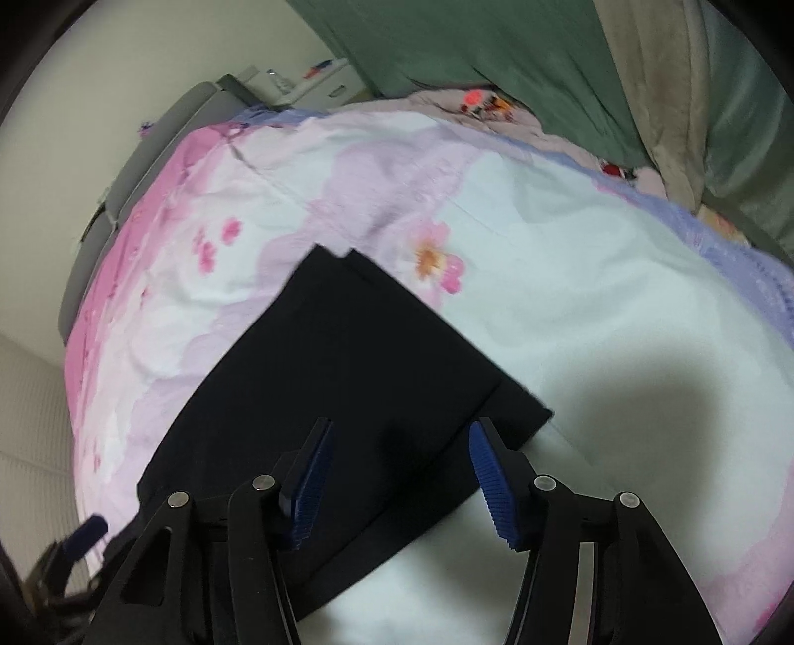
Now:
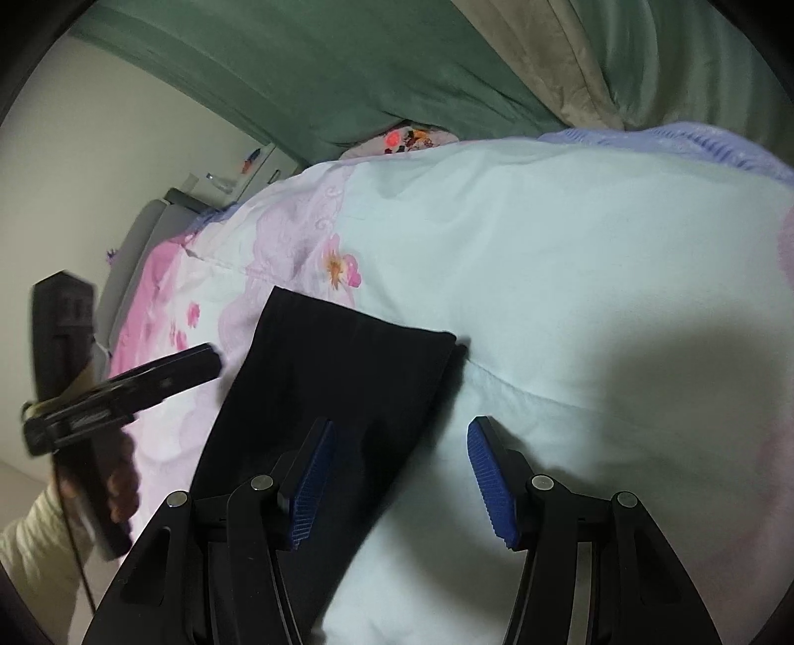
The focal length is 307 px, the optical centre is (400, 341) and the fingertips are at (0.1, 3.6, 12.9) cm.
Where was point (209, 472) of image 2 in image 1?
[201, 414]
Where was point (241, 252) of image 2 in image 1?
[309, 184]
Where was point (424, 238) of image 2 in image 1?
[553, 292]
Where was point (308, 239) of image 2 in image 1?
[399, 206]
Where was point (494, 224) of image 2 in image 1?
[627, 320]
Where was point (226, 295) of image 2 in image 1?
[277, 226]
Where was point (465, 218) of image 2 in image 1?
[603, 292]
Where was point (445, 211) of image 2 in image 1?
[583, 272]
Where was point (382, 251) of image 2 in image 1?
[500, 275]
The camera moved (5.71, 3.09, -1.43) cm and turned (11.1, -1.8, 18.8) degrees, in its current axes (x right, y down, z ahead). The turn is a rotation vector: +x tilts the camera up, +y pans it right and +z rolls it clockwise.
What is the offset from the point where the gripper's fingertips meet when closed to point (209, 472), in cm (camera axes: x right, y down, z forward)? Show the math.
Match in image 1: (201, 414)
Lens distortion: too large to triangulate
Depth ≈ 19.9 cm
Right of the camera ≈ -15.8 cm
Down from the camera ≈ 10.8 cm
From the fingertips = (right, down, depth) - fingertips = (-15.8, 10.8, 19.9) - (0.1, 3.6, 12.9) = (-15.9, 7.2, 7.0) cm
Would the fingertips close on that exact spot? no
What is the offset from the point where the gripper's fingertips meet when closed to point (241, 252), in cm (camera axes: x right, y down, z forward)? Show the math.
Match in image 1: (309, 184)
Lens distortion: too large to triangulate
Depth ≈ 27.7 cm
Right of the camera ≈ -16.4 cm
Down from the camera ≈ -9.2 cm
From the fingertips = (right, down, depth) - fingertips = (-16.4, -9.2, 27.7) - (0.1, 3.6, 12.9) = (-16.5, -12.8, 14.8) cm
Would the fingertips close on that exact spot? no
